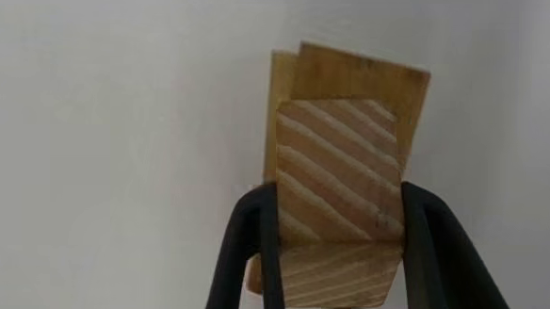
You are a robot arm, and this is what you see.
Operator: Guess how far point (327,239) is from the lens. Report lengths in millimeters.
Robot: approx. 114 millimeters
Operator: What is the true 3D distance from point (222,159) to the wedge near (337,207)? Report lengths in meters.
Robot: approx. 0.070 meters
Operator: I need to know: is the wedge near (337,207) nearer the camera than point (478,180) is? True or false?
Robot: true
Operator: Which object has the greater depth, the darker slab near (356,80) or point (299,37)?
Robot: point (299,37)
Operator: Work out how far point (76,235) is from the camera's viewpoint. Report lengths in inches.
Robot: approx. 7.3 inches
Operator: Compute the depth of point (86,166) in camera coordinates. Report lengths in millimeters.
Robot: approx. 181 millimeters
